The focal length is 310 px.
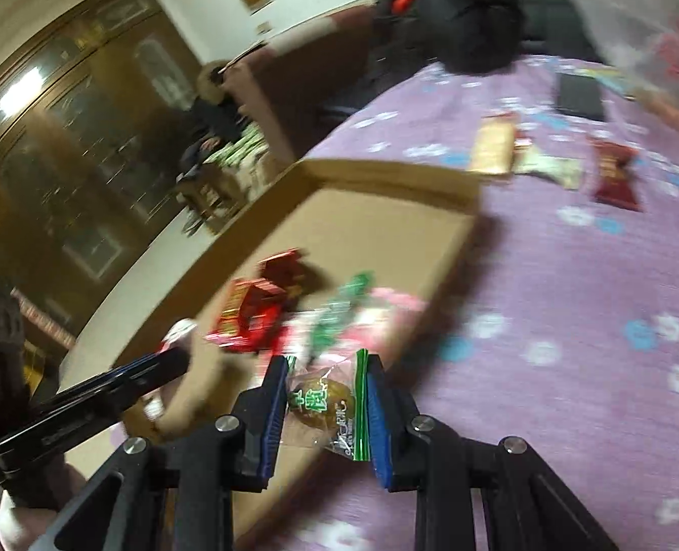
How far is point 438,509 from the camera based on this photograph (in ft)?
0.156

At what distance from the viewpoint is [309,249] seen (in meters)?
0.275

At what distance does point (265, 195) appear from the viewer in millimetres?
306

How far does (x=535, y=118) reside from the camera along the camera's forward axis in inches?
11.01

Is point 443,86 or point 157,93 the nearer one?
point 443,86

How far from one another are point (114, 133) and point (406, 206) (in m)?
3.084

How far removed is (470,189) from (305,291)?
14.9cm

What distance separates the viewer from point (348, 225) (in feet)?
0.907

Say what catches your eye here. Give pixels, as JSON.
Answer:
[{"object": "clear green-edged candy packet", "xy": [328, 406]}]

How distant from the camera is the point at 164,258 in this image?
2259mm

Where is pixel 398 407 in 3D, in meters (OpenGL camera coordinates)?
(0.018, -0.039, -0.086)

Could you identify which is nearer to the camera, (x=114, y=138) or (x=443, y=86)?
(x=443, y=86)

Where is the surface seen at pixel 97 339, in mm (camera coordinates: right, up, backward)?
(-1973, -518, -1947)

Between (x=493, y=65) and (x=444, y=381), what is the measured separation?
0.537m

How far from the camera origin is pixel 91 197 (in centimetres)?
211.1

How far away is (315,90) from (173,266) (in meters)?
1.593

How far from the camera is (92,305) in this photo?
2.308 m

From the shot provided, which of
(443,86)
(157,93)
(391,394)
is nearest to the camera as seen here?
(391,394)
